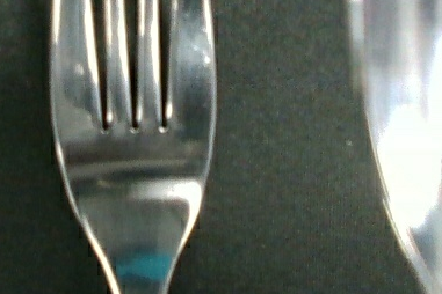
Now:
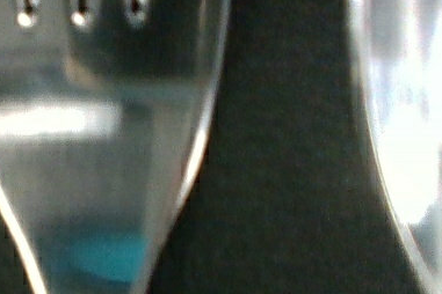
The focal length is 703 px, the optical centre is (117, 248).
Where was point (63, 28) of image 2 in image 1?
[122, 134]
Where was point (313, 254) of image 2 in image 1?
[268, 258]
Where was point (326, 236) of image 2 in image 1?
[275, 248]
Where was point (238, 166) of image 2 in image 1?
[223, 208]
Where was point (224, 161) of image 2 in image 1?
[215, 206]
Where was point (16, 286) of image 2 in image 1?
[96, 280]
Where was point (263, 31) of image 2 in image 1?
[236, 131]
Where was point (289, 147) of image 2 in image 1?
[252, 197]
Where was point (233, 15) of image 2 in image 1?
[218, 122]
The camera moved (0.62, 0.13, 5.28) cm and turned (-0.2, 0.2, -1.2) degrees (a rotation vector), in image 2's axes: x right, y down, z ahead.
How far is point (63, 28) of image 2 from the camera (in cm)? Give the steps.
In image 1: (122, 134)
Lens distortion: small
With the camera's turn undone = (122, 134) rotated by (0.2, -0.2, 1.2) degrees = (122, 132)
Disparity in y = 132 - 28 = 104 px
Pixels from centre = 132 - 248 = -116 px
Depth = (focal length * move down - pixels from centre * move ahead) / disparity = (703 * 0.13 - (-116) * 5.28) / 104 = (91.39 - (-612.48)) / 104 = 703.87 / 104 = 6.8 cm
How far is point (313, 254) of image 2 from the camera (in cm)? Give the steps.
In image 1: (268, 258)
Lens distortion: small
With the camera's turn undone = (268, 258) rotated by (0.2, -0.2, 1.2) degrees = (265, 259)
Disparity in x = 265 - 313 = -48 px
Pixels from centre = 265 - 117 = 148 px
Depth = (focal length * move right - pixels from centre * move ahead) / disparity = (703 * 0.62 - 148 * 5.28) / (-48) = (435.86 - 781.44) / (-48) = -345.58 / (-48) = 7.2 cm
